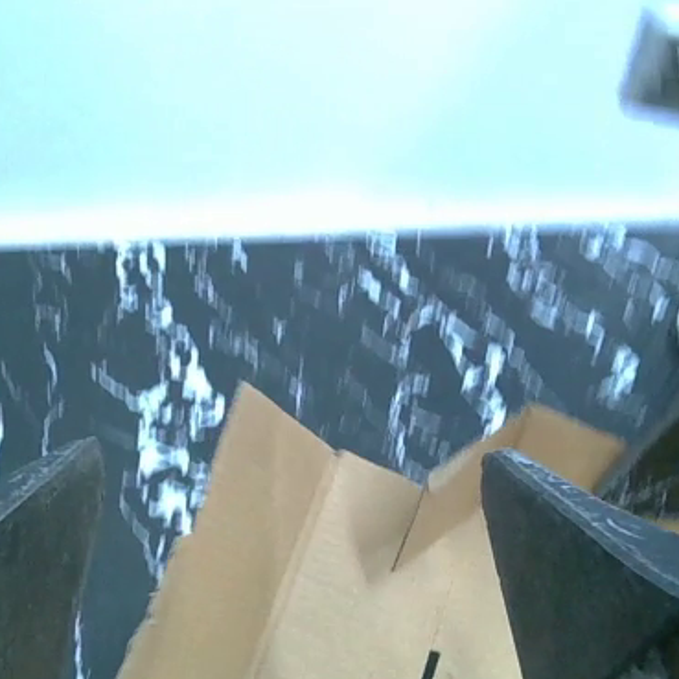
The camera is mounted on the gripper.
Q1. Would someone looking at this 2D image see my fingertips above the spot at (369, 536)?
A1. Yes.

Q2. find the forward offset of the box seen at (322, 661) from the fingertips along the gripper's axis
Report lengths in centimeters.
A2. 1.0 cm.

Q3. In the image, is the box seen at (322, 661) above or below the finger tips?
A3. Below.

